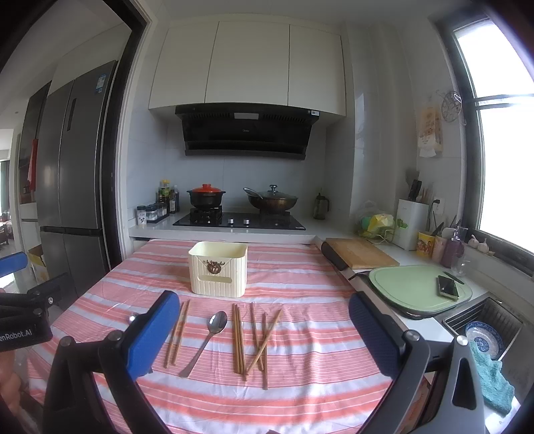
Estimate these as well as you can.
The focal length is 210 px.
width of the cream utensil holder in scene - 15.6cm
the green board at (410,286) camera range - 47.0cm
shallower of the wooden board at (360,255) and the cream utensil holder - the cream utensil holder
